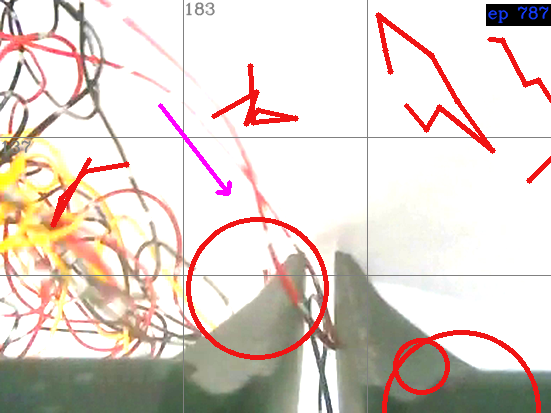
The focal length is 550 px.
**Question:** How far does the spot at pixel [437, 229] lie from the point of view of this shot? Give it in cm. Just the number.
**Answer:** 13.9

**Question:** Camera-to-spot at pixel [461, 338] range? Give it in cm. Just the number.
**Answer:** 14.3

